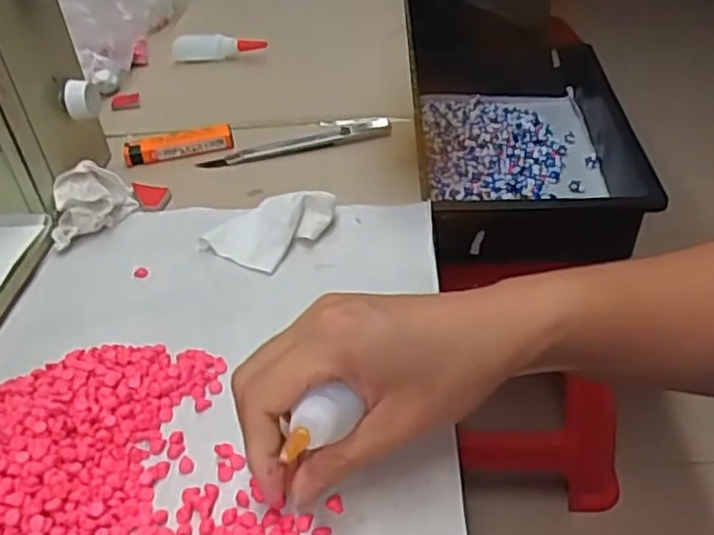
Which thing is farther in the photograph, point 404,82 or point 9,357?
point 404,82

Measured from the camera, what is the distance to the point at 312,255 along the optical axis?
0.40 m

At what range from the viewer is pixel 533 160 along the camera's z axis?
90.5cm

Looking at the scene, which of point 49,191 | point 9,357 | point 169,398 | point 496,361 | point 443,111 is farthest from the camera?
point 443,111

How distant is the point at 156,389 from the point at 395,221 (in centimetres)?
17.7

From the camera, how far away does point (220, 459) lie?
289 mm

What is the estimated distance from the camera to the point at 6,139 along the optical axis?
1.305 feet

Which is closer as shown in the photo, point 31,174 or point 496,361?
point 496,361

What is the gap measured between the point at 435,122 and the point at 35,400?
0.81m

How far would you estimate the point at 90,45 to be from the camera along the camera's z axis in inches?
24.25

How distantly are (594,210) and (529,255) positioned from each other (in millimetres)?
91

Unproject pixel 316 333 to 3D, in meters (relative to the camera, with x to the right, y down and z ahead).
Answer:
(-0.014, 0.024, 0.243)

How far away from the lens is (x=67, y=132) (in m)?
0.46

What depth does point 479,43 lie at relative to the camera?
3.561ft

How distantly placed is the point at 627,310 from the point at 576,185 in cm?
61.0

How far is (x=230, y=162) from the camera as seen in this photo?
497mm

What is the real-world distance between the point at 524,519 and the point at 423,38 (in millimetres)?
771

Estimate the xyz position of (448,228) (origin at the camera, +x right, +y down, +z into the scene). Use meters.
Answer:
(0.099, -0.042, 0.730)

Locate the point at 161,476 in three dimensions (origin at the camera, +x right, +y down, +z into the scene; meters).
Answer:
(-0.082, 0.088, 0.287)

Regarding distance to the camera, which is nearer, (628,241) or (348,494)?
(348,494)

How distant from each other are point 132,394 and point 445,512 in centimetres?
15.2

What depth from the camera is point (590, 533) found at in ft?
3.40

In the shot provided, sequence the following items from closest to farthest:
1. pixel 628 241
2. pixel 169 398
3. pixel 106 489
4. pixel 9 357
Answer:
pixel 106 489 → pixel 169 398 → pixel 9 357 → pixel 628 241
